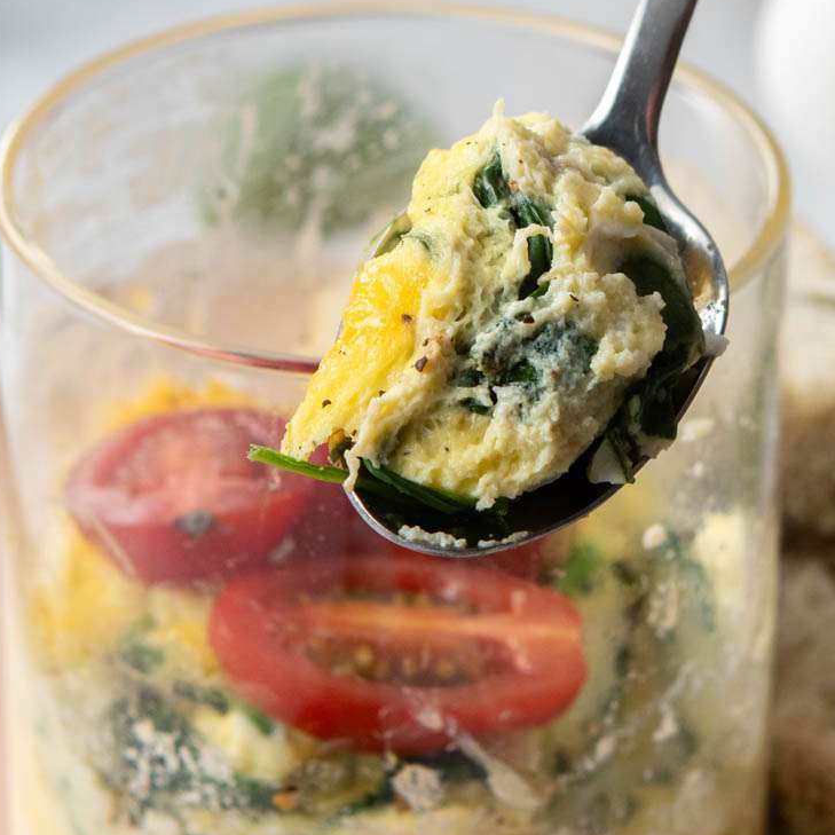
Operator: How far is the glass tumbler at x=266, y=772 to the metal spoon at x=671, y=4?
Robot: 7.8 centimetres.
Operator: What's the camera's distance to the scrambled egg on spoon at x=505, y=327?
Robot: 31.4 centimetres.
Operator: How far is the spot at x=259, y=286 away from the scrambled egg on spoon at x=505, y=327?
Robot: 8.9 centimetres.
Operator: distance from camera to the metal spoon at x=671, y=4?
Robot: 34.8 centimetres.
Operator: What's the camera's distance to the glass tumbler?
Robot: 33.5 centimetres.
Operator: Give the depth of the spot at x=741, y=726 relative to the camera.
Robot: 35.8 centimetres.
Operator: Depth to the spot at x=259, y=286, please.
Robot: 39.9 centimetres.
